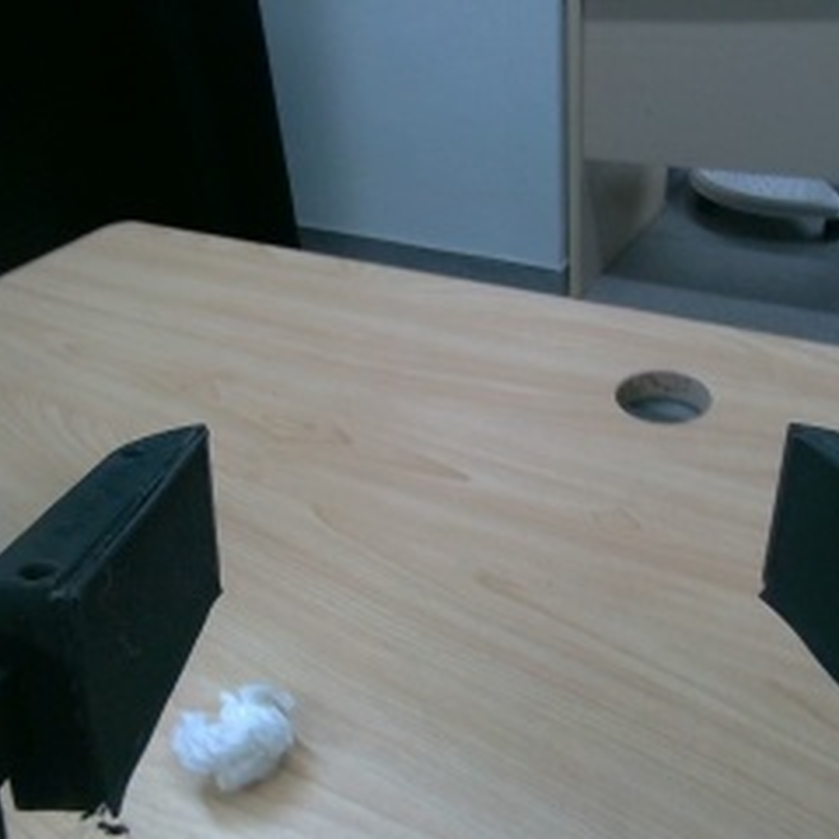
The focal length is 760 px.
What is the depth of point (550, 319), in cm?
48.9
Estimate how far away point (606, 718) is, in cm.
26.3
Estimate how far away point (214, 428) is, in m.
0.430
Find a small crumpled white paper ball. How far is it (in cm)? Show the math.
Location: (235, 735)
Opposite edges: (218, 697), (262, 777)
Apparent span = sqrt((262 - 218)**2 + (777 - 697)**2) = 91 px
True span ~ 3.0 cm
Depth = focal length * true span / apparent span = 760 * 3.0 / 91 = 25.1 cm
